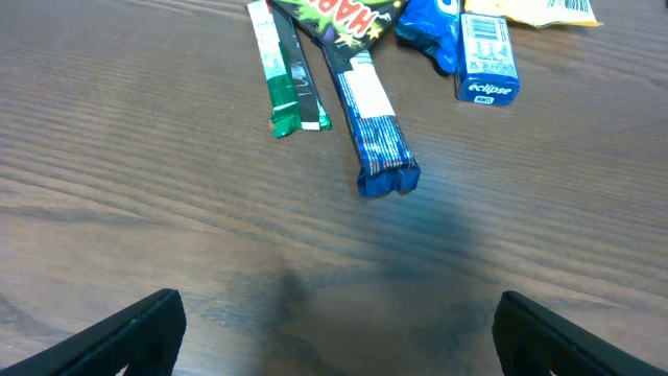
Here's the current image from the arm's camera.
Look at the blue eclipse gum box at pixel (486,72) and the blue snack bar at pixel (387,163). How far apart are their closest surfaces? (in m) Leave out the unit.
0.06
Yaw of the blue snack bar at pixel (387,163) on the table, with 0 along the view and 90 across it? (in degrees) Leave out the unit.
17
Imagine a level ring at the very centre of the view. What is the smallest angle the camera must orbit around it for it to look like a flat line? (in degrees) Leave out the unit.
61
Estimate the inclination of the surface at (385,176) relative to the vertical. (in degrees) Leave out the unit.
24
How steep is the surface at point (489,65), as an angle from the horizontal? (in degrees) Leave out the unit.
0
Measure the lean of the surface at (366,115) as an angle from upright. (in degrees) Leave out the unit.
89
